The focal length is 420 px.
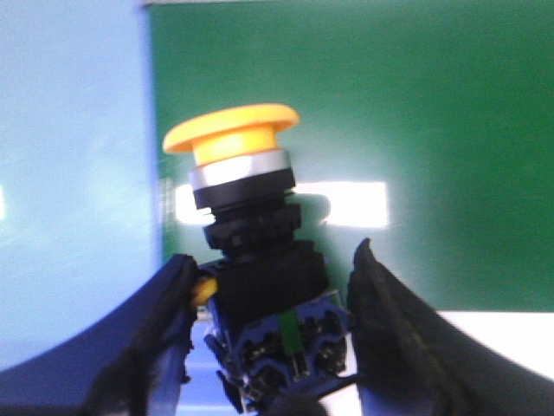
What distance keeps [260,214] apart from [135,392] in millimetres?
52

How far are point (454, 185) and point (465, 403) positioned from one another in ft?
0.482

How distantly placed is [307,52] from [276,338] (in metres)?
0.138

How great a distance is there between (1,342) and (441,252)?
0.247 metres

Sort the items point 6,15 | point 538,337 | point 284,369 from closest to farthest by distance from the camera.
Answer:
1. point 284,369
2. point 538,337
3. point 6,15

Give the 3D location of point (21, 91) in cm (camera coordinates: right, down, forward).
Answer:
(-15.9, -6.0, 26.6)

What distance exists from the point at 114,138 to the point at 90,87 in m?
0.035

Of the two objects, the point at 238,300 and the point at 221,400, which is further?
the point at 221,400

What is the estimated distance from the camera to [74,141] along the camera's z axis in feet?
0.854

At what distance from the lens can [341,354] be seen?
11.9 centimetres

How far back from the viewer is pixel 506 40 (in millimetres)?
197

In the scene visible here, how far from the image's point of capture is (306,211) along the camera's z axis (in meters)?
0.199

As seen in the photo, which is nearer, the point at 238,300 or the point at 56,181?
the point at 238,300

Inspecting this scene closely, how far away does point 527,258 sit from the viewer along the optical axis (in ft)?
0.629

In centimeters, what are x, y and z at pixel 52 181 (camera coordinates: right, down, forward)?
(-13.6, -0.4, 25.8)

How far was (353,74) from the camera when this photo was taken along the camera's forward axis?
0.200 m

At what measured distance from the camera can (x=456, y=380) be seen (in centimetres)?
6.6

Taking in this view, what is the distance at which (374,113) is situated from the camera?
0.199 meters

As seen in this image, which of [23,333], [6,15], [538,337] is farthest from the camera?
[6,15]

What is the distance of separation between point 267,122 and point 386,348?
63 millimetres

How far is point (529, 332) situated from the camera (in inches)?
7.49

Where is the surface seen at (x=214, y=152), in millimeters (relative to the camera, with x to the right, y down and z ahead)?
(-17, -10, 114)

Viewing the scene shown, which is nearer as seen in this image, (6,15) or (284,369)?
(284,369)
